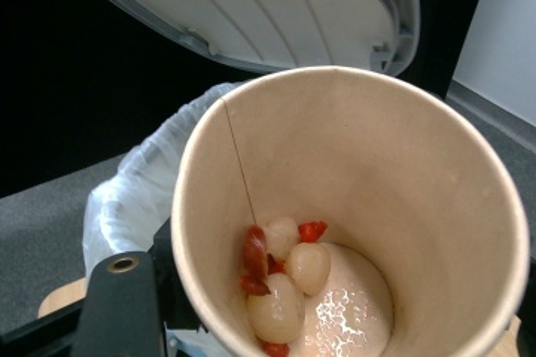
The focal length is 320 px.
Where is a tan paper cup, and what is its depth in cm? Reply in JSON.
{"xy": [328, 145], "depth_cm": 12.5}
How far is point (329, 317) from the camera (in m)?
0.133
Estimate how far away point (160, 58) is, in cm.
113.5
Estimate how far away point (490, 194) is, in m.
0.079
